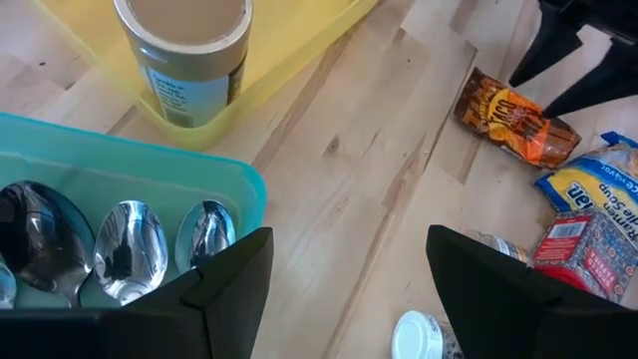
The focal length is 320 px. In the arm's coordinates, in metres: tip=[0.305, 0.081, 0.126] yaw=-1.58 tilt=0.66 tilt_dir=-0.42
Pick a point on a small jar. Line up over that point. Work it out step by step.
Small jar: at (186, 34)
Where the gripper would land: (280, 252)
Offset right in the image ≈ -0.064 m
Offset up in the image ≈ 0.088 m
Image right, in the arm's axes = (cos(yaw), sin(yaw)) = (cos(-1.58), sin(-1.58)) = (-0.009, -1.000)
Image up, in the arm's axes = (-sin(yaw), cos(yaw)) = (1.000, -0.009)
Move = offset right × image right + offset up × image up = -0.064 × (-0.009, -1.000) + 0.088 × (1.000, -0.009) = (0.089, 0.063) m
Goal = tip + move = (0.305, 0.081) + (0.089, 0.063) = (0.394, 0.144) m
Distance to move = √(0.089² + 0.063²) = 0.109 m
Lined up already (within 0.02 m)? 0.109 ≥ 0.02, so no
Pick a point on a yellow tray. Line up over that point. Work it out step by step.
Yellow tray: at (297, 25)
Where the gripper would land: (280, 252)
Offset right in the image ≈ 0.008 m
Offset up in the image ≈ 0.200 m
Image right, in the arm's axes = (cos(yaw), sin(yaw)) = (cos(-1.58), sin(-1.58)) = (-0.009, -1.000)
Image up, in the arm's axes = (-sin(yaw), cos(yaw)) = (1.000, -0.009)
Move = offset right × image right + offset up × image up = 0.008 × (-0.009, -1.000) + 0.200 × (1.000, -0.009) = (0.200, -0.010) m
Goal = tip + move = (0.305, 0.081) + (0.200, -0.010) = (0.505, 0.071) m
Distance to move = √(0.200² + (-0.010)²) = 0.200 m
Lined up already (within 0.02 m)? 0.200 ≥ 0.02, so no
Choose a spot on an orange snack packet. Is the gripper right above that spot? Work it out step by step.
Orange snack packet: at (499, 114)
Where the gripper would land: (280, 252)
Offset right in the image ≈ 0.215 m
Offset up in the image ≈ 0.137 m
Image right, in the arm's axes = (cos(yaw), sin(yaw)) = (cos(-1.58), sin(-1.58)) = (-0.009, -1.000)
Image up, in the arm's axes = (-sin(yaw), cos(yaw)) = (1.000, -0.009)
Move = offset right × image right + offset up × image up = 0.215 × (-0.009, -1.000) + 0.137 × (1.000, -0.009) = (0.135, -0.216) m
Goal = tip + move = (0.305, 0.081) + (0.135, -0.216) = (0.440, -0.135) m
Distance to move = √(0.135² + (-0.216)²) = 0.255 m
Lined up (within 0.02 m)? 0.255 ≥ 0.02, so no
